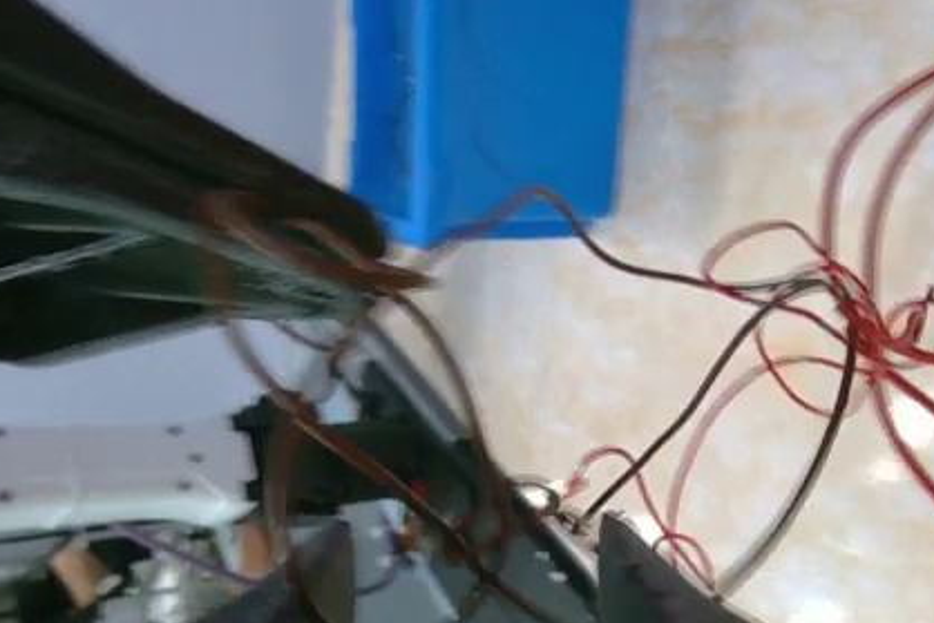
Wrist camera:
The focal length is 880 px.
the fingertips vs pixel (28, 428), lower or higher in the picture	lower
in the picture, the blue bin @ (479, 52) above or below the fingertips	above
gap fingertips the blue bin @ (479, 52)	28.0 cm
